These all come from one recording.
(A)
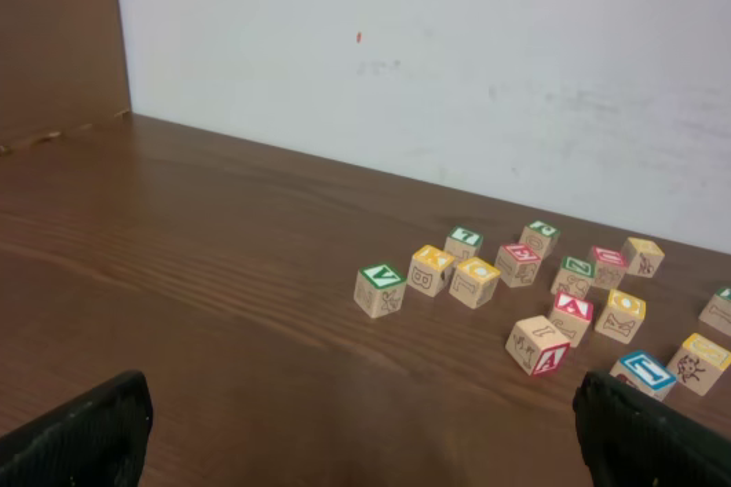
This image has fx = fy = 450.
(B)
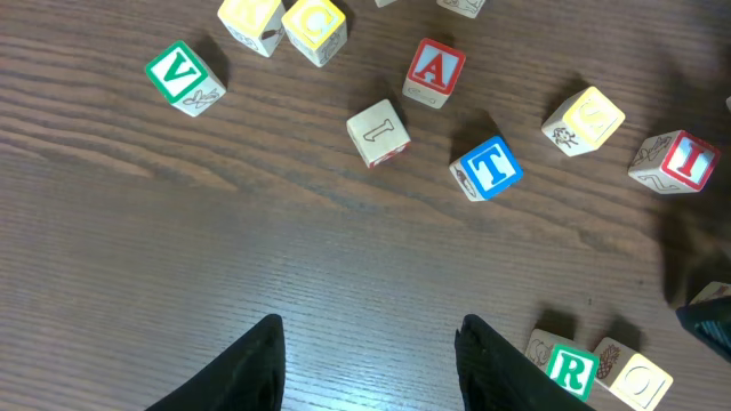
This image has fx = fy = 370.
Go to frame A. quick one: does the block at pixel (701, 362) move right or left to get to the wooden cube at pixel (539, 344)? Left
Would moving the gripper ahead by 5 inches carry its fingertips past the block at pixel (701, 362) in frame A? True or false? False
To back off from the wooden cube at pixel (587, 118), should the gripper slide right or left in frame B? Left
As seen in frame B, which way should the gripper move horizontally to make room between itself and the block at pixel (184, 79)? Right
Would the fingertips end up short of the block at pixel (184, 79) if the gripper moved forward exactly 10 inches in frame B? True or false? False
